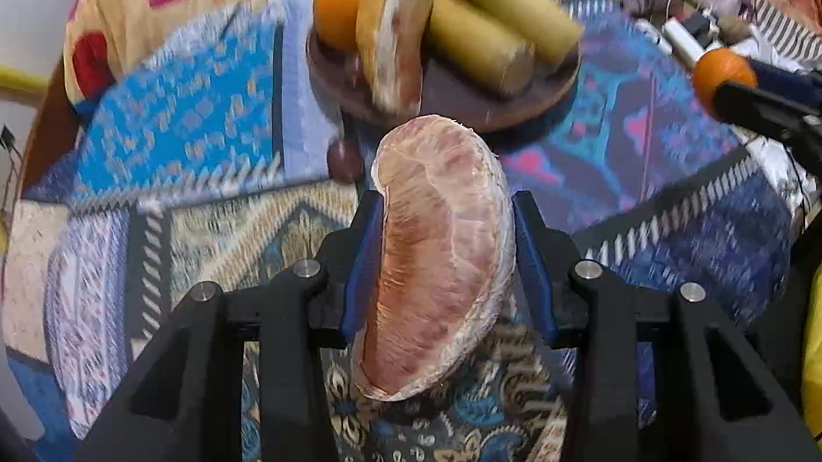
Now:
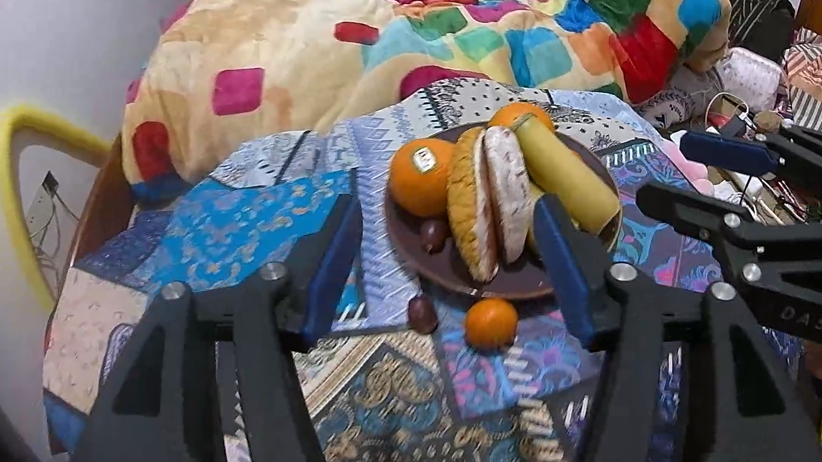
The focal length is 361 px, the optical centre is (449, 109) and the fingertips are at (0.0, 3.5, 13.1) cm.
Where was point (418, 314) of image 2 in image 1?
[339, 159]
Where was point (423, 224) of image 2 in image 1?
[348, 57]
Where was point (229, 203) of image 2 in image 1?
[152, 76]
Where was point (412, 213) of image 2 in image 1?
[336, 47]
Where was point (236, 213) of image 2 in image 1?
[156, 83]
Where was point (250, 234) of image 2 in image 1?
[168, 100]
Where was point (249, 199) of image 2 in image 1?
[170, 65]
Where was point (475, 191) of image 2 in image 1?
[385, 1]
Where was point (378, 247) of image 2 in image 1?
[300, 90]
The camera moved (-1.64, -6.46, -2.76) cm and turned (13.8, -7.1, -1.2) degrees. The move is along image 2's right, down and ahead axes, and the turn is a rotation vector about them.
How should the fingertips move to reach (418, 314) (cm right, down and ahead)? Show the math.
Match in image 1: (339, 159)
Lens distortion: too large to triangulate
Depth ≈ 20.5 cm
Right of the camera ≈ -2.0 cm
Down from the camera ≈ 13.2 cm
From the fingertips = (right, down, depth) - fingertips = (-2.0, 13.2, 20.5) - (0.0, 3.5, 13.1) = (-2.0, 9.7, 7.4) cm
If I closed now, would that point be between the fingertips? no
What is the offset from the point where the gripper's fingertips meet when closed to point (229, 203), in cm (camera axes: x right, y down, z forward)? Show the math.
Match in image 1: (152, 76)
Lens distortion: too large to triangulate
Depth ≈ 28.6 cm
Right of the camera ≈ -20.8 cm
Down from the camera ≈ 8.8 cm
From the fingertips = (right, down, depth) - fingertips = (-20.8, 8.8, 28.6) - (0.0, 3.5, 13.1) = (-20.8, 5.3, 15.5) cm
If I closed now, would that point be between the fingertips? no
